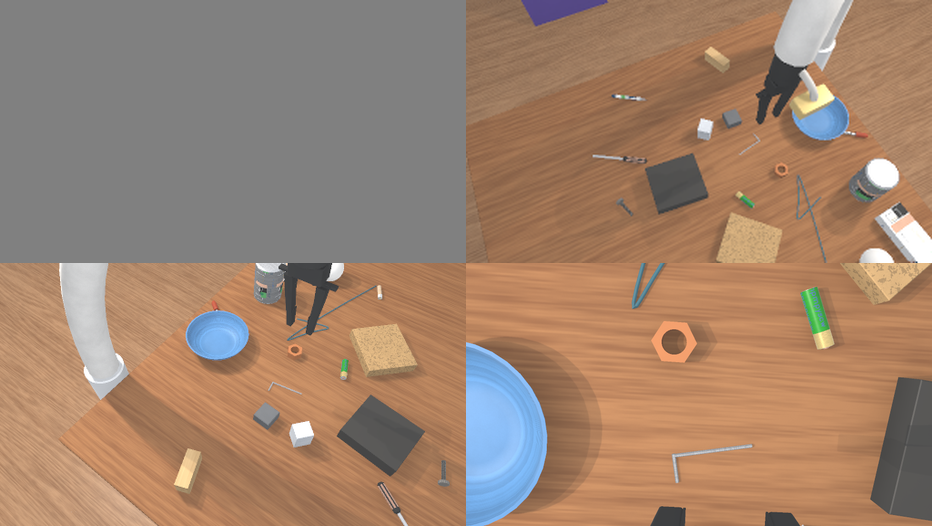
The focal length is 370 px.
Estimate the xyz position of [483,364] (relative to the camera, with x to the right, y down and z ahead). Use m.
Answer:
(-0.173, -0.024, 0.295)

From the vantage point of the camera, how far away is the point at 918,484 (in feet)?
0.98

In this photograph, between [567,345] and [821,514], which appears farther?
[821,514]

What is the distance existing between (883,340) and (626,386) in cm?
22.5

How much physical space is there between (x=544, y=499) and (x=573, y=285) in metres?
0.19

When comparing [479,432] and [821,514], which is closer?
[479,432]

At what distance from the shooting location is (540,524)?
32.7 cm

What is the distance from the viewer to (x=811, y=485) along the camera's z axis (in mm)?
331

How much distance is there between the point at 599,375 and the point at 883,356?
0.808 feet

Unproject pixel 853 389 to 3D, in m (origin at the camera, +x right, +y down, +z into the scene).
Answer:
(0.136, -0.005, 0.323)

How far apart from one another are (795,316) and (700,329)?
0.08 metres

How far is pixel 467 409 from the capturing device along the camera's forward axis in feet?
1.01

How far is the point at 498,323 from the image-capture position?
307 millimetres

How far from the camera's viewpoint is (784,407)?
0.32 meters

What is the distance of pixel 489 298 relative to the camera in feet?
1.00

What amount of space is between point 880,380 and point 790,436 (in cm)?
9.3

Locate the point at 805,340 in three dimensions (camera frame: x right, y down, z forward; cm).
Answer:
(9.1, -4.7, 31.7)

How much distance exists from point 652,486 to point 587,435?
0.07 m

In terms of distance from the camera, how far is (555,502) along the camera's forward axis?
32.5 cm

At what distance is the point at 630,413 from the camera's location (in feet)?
1.04
